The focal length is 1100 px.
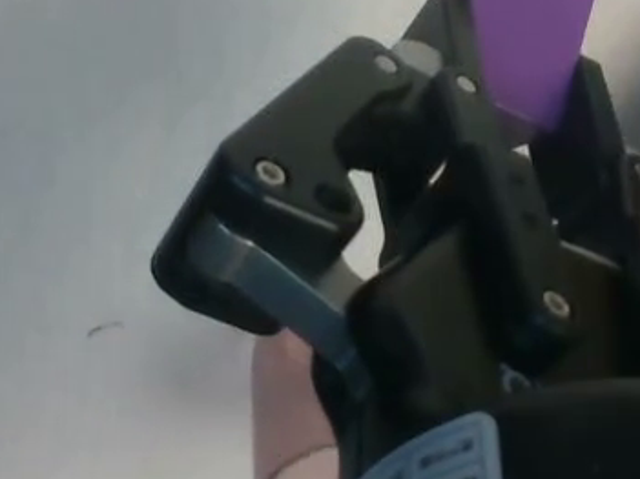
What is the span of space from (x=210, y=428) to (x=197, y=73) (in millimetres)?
169

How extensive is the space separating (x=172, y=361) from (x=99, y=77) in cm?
13.1

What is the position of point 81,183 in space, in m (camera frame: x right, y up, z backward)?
(-0.088, 0.021, -0.412)

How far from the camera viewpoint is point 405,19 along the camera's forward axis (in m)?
0.386

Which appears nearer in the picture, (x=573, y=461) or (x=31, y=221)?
(x=573, y=461)

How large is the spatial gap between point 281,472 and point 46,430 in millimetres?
152

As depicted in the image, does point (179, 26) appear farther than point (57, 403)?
No

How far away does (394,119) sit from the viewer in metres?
0.186

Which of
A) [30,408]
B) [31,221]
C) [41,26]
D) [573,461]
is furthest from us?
[30,408]

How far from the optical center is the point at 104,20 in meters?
0.378

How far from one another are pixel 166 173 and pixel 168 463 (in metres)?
0.149

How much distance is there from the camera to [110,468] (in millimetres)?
493

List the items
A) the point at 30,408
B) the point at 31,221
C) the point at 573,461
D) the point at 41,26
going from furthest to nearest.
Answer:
1. the point at 30,408
2. the point at 31,221
3. the point at 41,26
4. the point at 573,461

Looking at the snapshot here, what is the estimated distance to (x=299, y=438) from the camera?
37.0cm

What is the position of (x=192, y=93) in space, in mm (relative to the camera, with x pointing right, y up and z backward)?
(-45, 52, -396)

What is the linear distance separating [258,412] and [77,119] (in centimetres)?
12.5

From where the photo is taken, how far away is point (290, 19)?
0.383 metres

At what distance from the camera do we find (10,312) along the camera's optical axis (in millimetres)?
442

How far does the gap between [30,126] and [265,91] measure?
0.277 ft

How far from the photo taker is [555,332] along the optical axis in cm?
14.0

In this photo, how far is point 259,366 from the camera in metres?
0.432

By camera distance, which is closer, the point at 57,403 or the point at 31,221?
the point at 31,221

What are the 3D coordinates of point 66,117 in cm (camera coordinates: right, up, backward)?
(-9.0, 4.3, -39.7)
